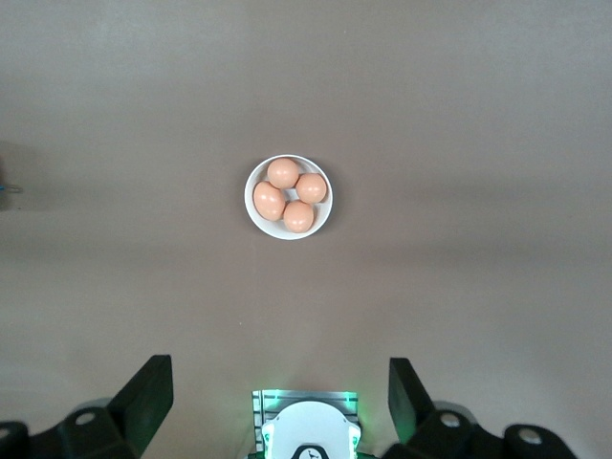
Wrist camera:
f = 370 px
If each were laid down on its own shelf, which would need the shorter shelf, the egg near [269, 200] or the bowl near [277, 229]?
A. the bowl
B. the egg
B.
If someone wrote a minus sign in front of their answer for the length of the bowl near [277, 229] minus the length of the egg near [269, 200], did they err?
A. yes
B. no
A.
